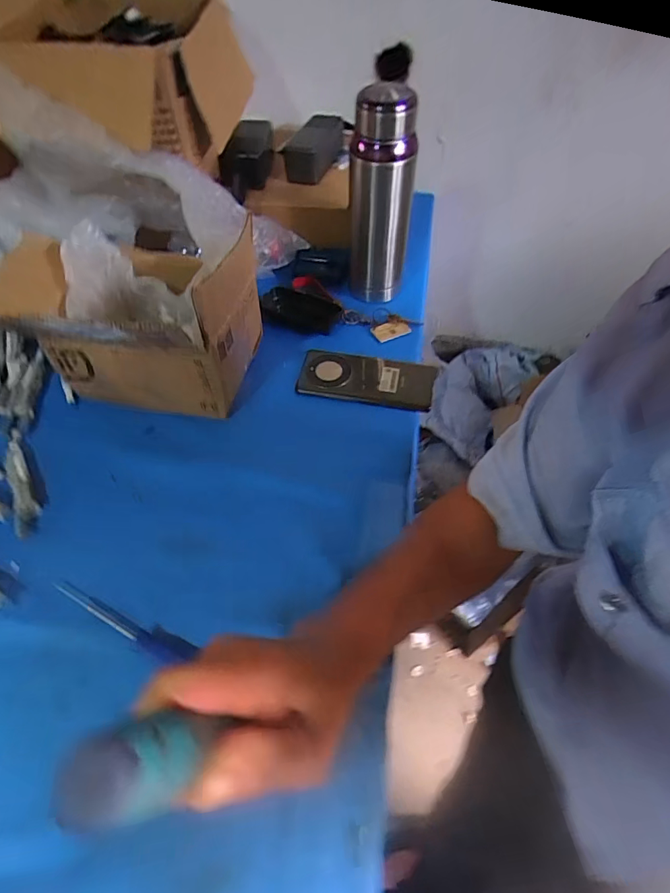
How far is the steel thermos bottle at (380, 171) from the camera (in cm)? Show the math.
Edge pixels: (385, 48), (385, 302)
Real span ≈ 31.6 cm
Span in the image = 302 - 48 = 254 px
Focal length ≈ 440 px
Distance = focal length * real span / span in the image = 440 * 31.6 / 254 = 54.7 cm
